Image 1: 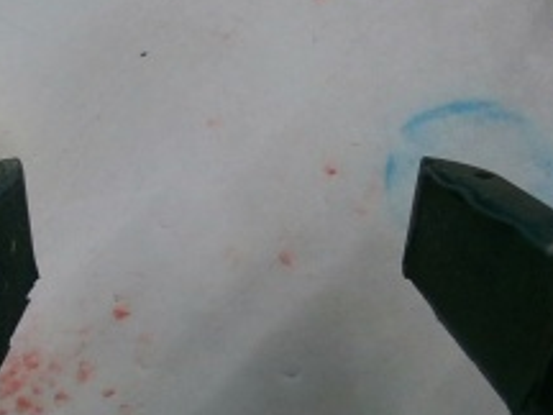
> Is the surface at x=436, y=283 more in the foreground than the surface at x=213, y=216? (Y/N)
Y
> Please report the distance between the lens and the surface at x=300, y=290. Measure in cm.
approximately 14.1 centimetres
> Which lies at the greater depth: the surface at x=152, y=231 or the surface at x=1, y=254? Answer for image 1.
the surface at x=152, y=231
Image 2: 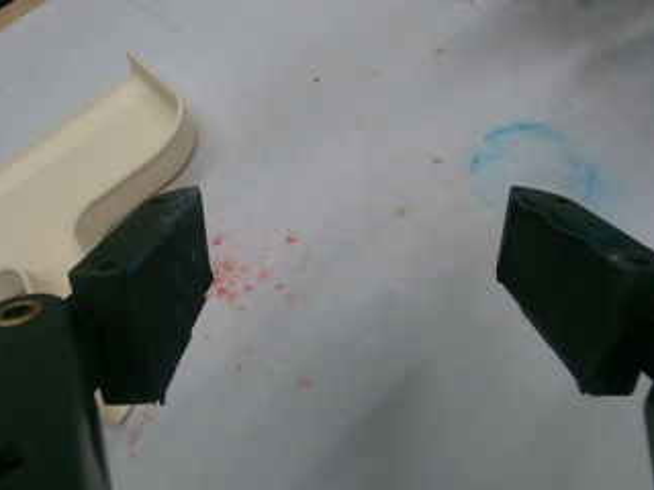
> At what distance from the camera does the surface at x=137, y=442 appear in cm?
approximately 15.1 centimetres
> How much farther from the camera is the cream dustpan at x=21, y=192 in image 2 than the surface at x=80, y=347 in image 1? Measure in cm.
9.5 centimetres
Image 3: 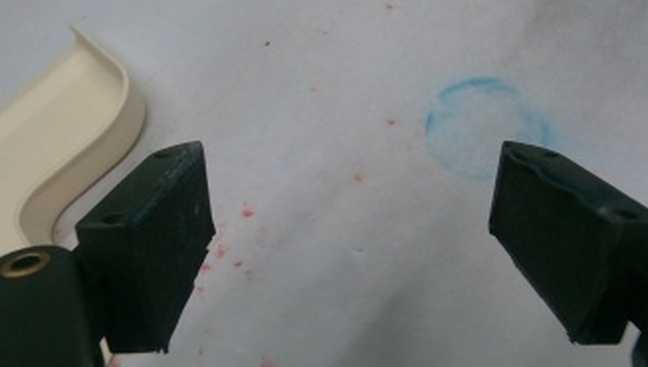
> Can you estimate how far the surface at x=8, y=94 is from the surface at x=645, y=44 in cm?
approximately 31.9 centimetres
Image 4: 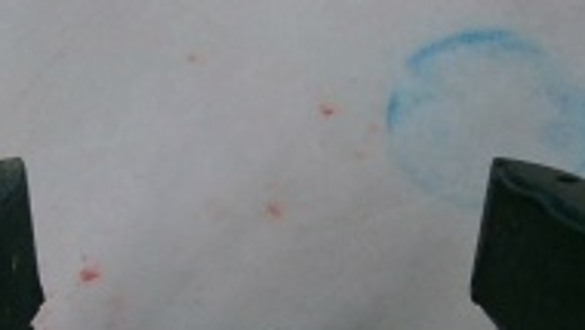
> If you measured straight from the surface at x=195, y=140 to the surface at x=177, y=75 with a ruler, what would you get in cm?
approximately 2.3 centimetres
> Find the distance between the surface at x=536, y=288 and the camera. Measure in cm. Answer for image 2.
approximately 9.3 centimetres
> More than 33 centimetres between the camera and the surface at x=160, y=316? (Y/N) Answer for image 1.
N
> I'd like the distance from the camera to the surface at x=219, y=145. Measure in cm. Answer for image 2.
approximately 22.0 centimetres
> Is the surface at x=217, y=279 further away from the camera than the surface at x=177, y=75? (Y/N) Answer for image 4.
N
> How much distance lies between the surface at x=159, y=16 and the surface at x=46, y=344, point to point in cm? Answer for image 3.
approximately 23.9 centimetres
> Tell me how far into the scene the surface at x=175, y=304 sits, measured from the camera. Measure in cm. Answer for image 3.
approximately 8.8 centimetres
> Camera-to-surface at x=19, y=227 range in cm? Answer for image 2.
approximately 22.1 centimetres
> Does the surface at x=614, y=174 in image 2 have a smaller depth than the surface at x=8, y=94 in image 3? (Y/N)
Y
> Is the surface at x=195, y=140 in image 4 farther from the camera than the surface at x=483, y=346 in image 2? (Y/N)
Y
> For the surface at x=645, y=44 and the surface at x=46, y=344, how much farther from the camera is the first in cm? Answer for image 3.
approximately 11.3 centimetres
